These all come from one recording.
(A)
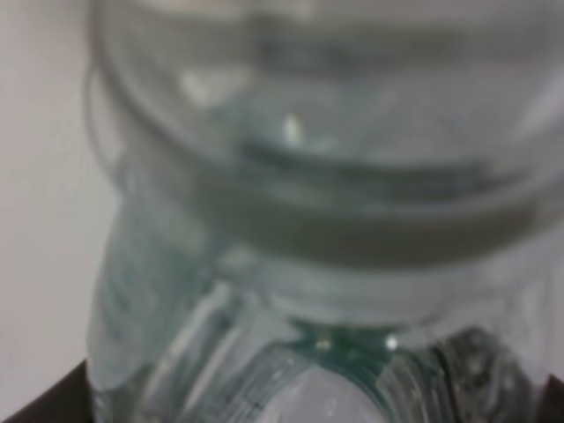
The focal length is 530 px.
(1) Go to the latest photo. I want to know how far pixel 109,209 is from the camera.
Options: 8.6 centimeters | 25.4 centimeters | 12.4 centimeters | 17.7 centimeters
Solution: 25.4 centimeters
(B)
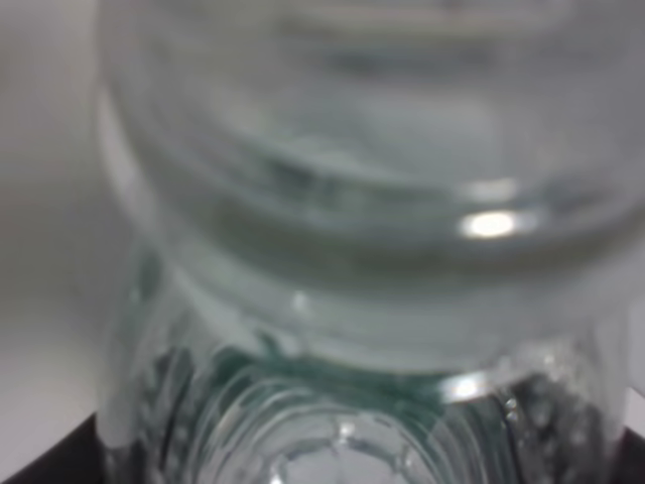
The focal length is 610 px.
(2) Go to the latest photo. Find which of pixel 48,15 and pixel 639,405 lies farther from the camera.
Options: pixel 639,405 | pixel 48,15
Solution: pixel 639,405
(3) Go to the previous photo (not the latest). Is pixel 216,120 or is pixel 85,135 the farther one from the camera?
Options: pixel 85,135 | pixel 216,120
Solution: pixel 216,120
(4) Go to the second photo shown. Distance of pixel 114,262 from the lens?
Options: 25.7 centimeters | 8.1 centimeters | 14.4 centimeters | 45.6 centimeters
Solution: 25.7 centimeters
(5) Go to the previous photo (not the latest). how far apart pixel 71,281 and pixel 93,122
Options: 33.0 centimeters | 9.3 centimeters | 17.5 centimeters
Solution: 9.3 centimeters
